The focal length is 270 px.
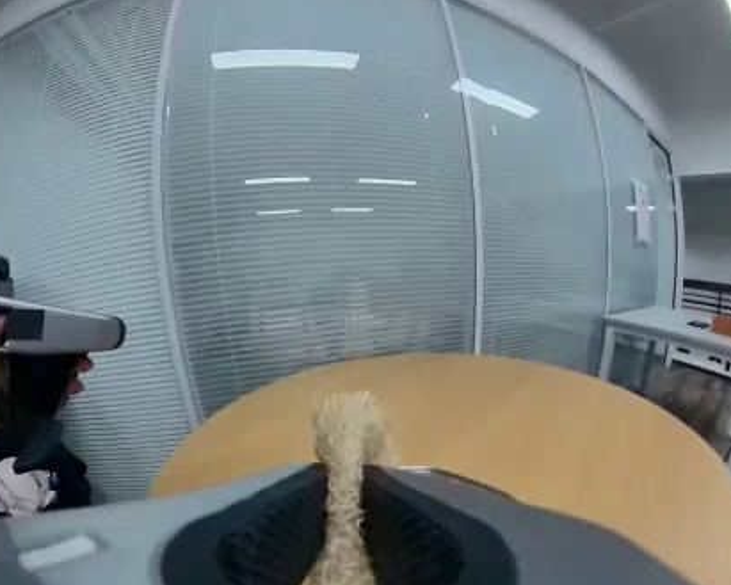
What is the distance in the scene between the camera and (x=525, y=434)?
0.39 m

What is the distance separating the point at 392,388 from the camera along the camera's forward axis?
63.6cm

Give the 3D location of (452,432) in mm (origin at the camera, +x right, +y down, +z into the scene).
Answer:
(158, 243, 423)

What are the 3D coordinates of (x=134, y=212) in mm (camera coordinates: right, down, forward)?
(-716, -278, 676)

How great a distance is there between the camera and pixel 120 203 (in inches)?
25.88

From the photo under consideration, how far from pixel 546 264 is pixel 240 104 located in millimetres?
1423

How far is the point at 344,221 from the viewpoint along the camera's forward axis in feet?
2.93

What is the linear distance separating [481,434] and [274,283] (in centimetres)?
71.0

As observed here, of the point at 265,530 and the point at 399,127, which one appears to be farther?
the point at 399,127

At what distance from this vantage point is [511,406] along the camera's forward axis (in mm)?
502

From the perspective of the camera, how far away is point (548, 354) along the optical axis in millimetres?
1242

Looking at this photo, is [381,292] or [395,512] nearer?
[395,512]

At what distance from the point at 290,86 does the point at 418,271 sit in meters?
0.79

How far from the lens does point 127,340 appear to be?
0.69 metres

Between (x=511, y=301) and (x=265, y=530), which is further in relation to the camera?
(x=511, y=301)

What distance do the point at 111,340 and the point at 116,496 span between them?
1.25 metres

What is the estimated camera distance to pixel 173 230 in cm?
72.7

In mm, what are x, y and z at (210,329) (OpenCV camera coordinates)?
(-500, 111, 783)

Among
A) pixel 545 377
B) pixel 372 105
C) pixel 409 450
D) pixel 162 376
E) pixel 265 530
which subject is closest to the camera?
pixel 265 530

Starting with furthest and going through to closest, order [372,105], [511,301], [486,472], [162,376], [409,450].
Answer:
1. [511,301]
2. [372,105]
3. [162,376]
4. [409,450]
5. [486,472]

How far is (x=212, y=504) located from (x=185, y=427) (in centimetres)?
99.0

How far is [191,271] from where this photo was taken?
75.3 centimetres

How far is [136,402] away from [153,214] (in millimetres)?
642
